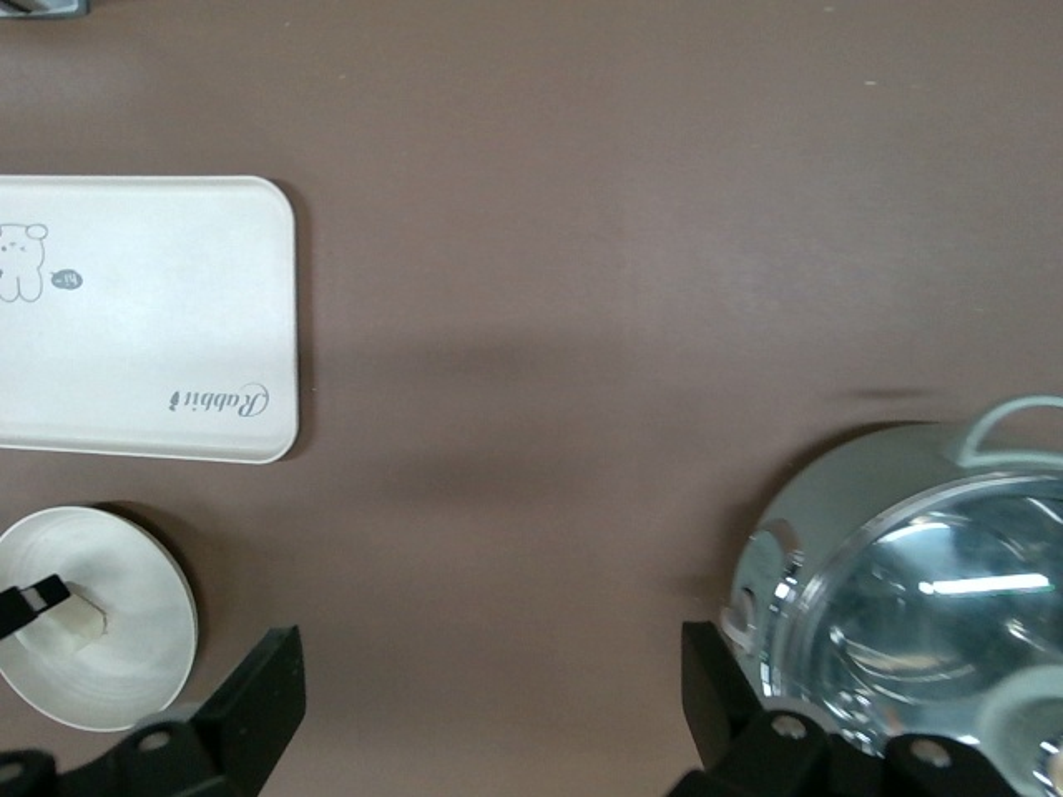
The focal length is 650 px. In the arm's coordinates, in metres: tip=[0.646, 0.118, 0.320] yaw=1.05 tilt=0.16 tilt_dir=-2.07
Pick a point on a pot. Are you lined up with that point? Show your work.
Pot: pixel (899, 601)
Going straight down, the gripper lands at: (586, 430)
Offset right in the picture ≈ 0.205 m
Offset up in the picture ≈ -0.102 m
Picture right, in the arm's axes = (cos(yaw), sin(yaw)) = (cos(1.05), sin(1.05)) = (0.498, 0.867)
Picture up, in the arm's axes = (-sin(yaw), cos(yaw)) = (-0.867, 0.498)
Move = offset right × picture right + offset up × picture up = 0.205 × (0.498, 0.867) + (-0.102) × (-0.867, 0.498) = (0.191, 0.127) m
New position = tip + move = (0.646, 0.118) + (0.191, 0.127) = (0.837, 0.245) m
Distance to move = √(0.191² + 0.127²) = 0.229 m
Lined up (within 0.02 m)? 0.229 ≥ 0.02, so no
